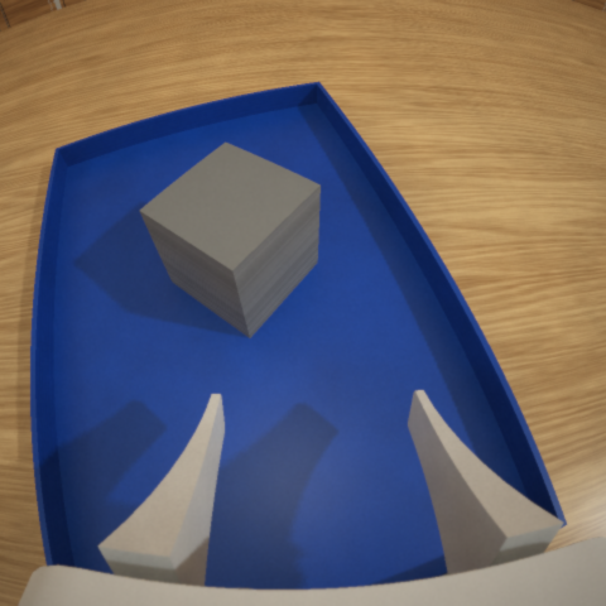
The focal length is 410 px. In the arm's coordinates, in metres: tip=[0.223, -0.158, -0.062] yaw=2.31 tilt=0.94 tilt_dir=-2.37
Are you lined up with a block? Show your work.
Block: at (236, 234)
Going straight down, the gripper lands at: (315, 431)
Error right in the picture ~ -0.027 m
Error up in the picture ~ 0.055 m
Picture right, in the arm's axes = (cos(yaw), sin(yaw)) = (cos(2.31), sin(2.31)) = (-0.674, 0.739)
Picture up, in the arm's axes = (-sin(yaw), cos(yaw)) = (-0.739, -0.674)
Move = error right * picture right + error up * picture up = -0.027 * (-0.674, 0.739) + 0.055 * (-0.739, -0.674) = (-0.022, -0.057) m
New position = tip + move = (0.223, -0.158) + (-0.022, -0.057) = (0.201, -0.215) m
Length of the move = sqrt((-0.022)**2 + (-0.057)**2) = 0.061 m
Lined up (within 0.02 m)? 0.061 >= 0.02, so no
